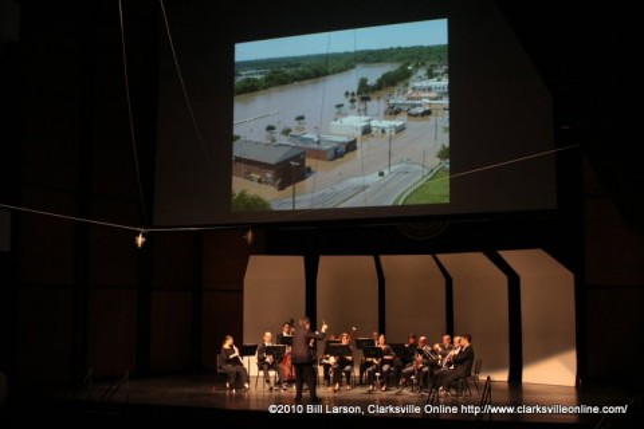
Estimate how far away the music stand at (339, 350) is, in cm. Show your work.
Endpoints: (324, 349), (351, 350)
Actual size ≈ 40.0 cm
Size in pixels = √((351 − 324)² + (350 − 349)²) = 27 px
Focal length ≈ 800 px
Distance = focal length × actual size / size in pixels = 800 × 40.0 / 27 = 1185.2 cm
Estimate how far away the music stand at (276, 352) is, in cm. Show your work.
Endpoints: (264, 351), (285, 351)
Actual size ≈ 30.5 cm
Size in pixels = 285 − 264 = 21 px
Distance = focal length × actual size / size in pixels = 800 × 30.5 / 21 = 1161.9 cm
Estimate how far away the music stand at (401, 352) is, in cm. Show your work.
Endpoints: (390, 347), (413, 347)
Actual size ≈ 34.4 cm
Size in pixels = 413 − 390 = 23 px
Distance = focal length × actual size / size in pixels = 800 × 34.4 / 23 = 1196.5 cm
